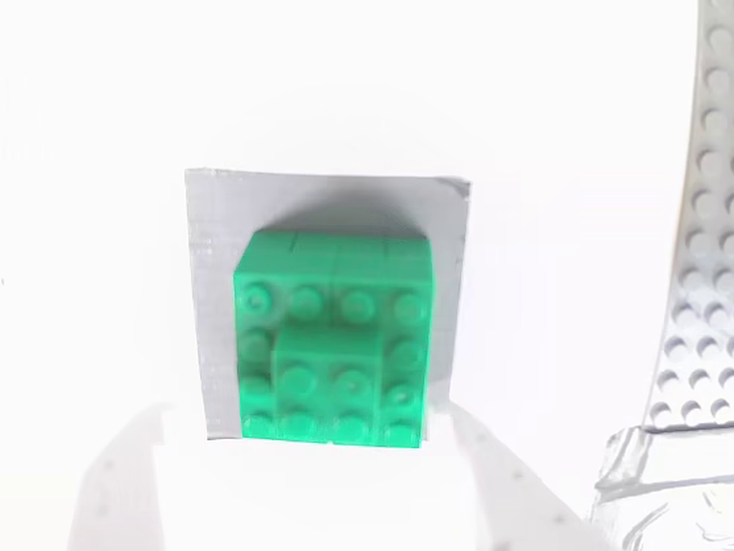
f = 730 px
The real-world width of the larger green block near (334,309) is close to 1.2 inches.
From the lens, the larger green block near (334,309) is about 4.5 inches away.
